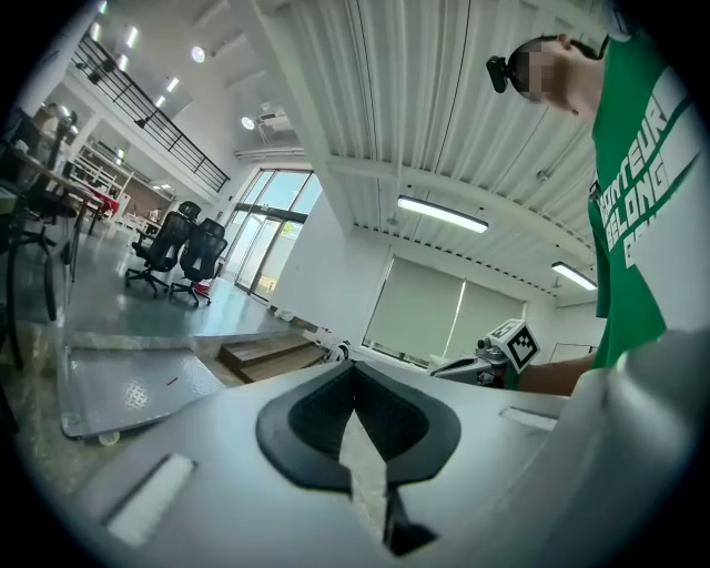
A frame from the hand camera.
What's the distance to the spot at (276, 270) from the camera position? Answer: Approx. 4.35 m
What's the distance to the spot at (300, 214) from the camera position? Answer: Approx. 4.53 m
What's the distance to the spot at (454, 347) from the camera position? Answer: Approx. 3.16 m
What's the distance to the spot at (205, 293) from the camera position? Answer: Approx. 2.45 m
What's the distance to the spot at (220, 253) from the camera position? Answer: Approx. 1.85 m
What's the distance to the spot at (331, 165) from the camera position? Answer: Approx. 1.95 m
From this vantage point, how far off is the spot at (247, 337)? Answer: Approx. 1.87 m
